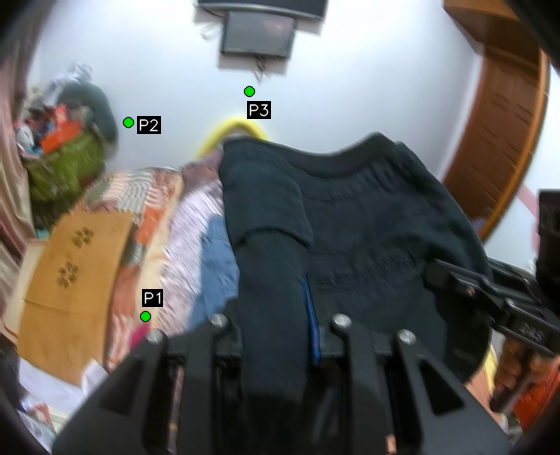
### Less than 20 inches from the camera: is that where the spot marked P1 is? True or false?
true

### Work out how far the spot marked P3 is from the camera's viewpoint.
43.4 inches

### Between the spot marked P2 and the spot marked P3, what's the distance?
31.6 inches

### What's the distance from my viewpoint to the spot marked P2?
39.3 inches

